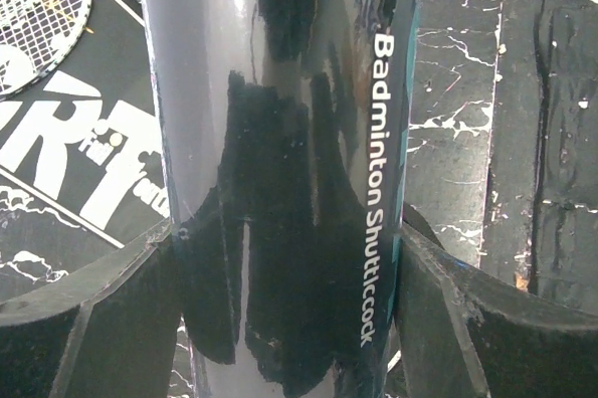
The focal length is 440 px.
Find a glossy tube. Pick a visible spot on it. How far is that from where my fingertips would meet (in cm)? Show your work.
Where the fingertips would meet: at (287, 228), depth ≈ 14.9 cm
Glossy tube: at (279, 6), depth ≈ 7.6 cm
Forward = object depth - fingertip depth = 7.6 - 14.9 = -7.3 cm
Right of the fingertips ≈ 0.0 cm
Down from the fingertips ≈ -4.7 cm
Distance = √(forward² + right² + down²) = √((-7.3)² + 0.0² + (-4.7)²) = 8.7 cm
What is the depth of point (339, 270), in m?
0.101
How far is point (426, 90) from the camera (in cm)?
33.8
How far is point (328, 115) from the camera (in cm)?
8.5
